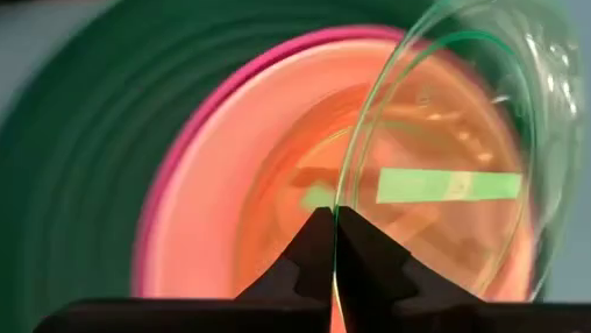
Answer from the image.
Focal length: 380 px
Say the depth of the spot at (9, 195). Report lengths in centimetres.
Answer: ~12.8 centimetres.
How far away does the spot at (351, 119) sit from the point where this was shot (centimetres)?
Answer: ~16.0 centimetres.
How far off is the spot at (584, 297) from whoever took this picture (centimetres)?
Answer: ~28.3 centimetres.
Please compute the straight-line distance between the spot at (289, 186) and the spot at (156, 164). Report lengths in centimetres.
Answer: ~5.7 centimetres.
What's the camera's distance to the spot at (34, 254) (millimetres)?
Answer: ~133 millimetres.
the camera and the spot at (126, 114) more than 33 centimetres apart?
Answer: No.
